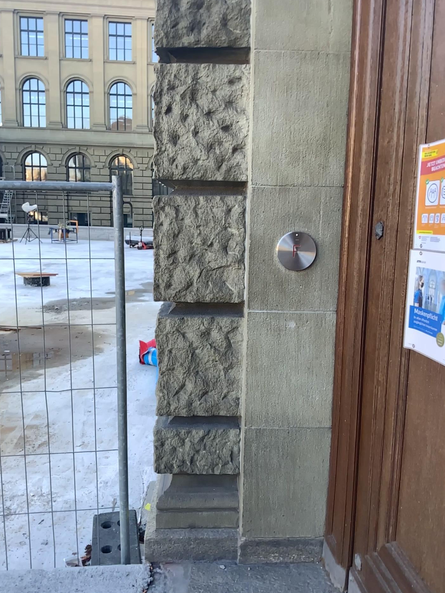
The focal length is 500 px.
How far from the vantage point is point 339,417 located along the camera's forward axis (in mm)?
2096

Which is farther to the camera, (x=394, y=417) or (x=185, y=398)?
(x=185, y=398)

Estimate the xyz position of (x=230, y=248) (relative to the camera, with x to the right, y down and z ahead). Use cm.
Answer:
(3, -20, 209)

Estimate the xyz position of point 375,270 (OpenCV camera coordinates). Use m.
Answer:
(0.55, -0.09, 1.80)

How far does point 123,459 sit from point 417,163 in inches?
72.0

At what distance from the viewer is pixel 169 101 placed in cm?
200

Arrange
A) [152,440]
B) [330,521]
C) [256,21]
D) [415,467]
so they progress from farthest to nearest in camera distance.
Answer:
[152,440], [330,521], [256,21], [415,467]

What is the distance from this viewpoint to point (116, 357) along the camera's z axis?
90.2 inches

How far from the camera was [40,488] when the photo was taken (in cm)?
331

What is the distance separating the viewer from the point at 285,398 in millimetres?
2135

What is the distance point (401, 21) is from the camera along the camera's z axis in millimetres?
1556

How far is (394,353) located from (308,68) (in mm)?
1123

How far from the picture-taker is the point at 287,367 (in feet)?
6.94

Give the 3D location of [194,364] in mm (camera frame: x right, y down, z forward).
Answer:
(-119, 295, 2176)

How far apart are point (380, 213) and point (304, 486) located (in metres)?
1.22

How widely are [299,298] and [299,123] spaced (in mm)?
696

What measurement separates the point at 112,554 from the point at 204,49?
2.46m

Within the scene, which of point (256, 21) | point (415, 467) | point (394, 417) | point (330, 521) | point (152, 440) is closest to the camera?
point (415, 467)

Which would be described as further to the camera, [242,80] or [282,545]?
[282,545]

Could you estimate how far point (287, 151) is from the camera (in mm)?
1969

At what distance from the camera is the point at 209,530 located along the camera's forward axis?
2.27m

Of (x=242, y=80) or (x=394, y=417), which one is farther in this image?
(x=242, y=80)

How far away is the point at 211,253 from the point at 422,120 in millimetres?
956
